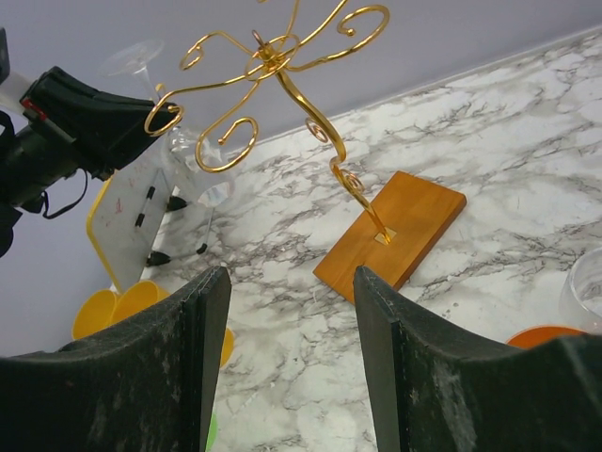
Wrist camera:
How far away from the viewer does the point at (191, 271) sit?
About 0.722 m
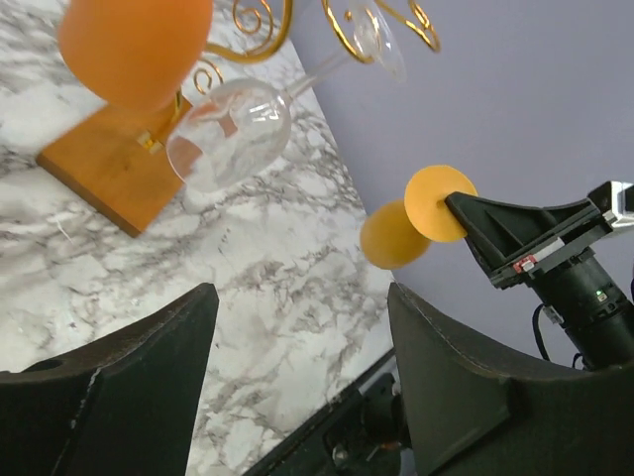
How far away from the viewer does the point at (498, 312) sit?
About 0.736 m
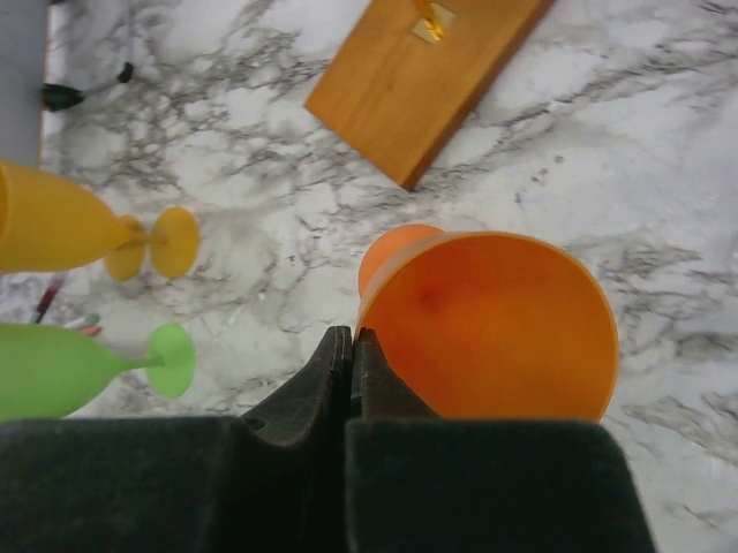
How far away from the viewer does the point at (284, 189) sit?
About 0.402 m
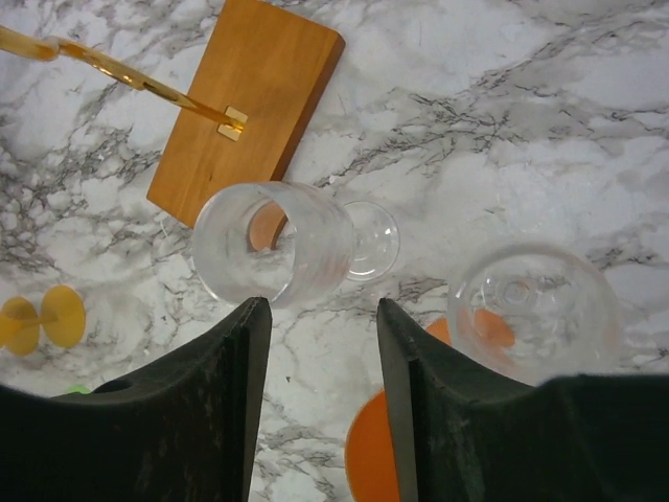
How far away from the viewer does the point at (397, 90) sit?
About 0.337 m
